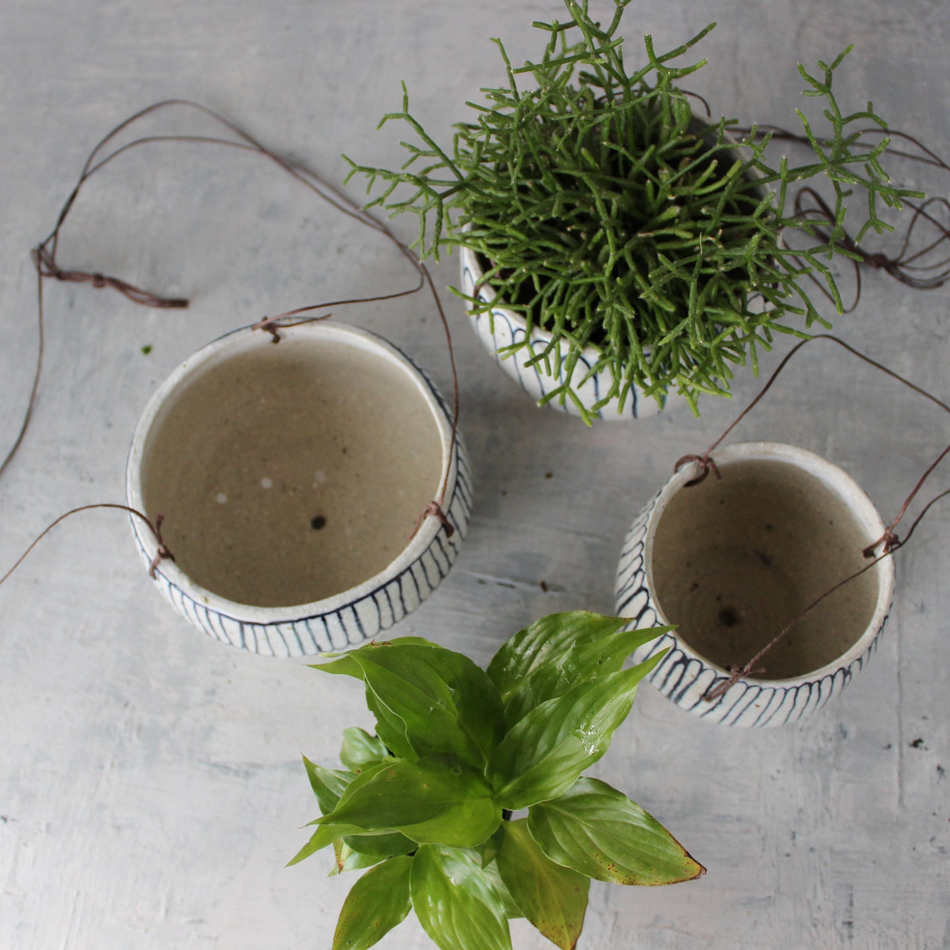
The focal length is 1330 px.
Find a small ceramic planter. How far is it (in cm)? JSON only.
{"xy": [298, 486], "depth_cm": 58.9}
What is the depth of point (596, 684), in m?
0.446
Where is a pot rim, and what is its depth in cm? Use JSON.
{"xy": [245, 344], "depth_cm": 54.2}
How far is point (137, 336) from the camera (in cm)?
61.6
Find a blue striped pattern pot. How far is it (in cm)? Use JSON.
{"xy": [343, 606], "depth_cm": 49.6}
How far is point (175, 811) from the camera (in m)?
0.566
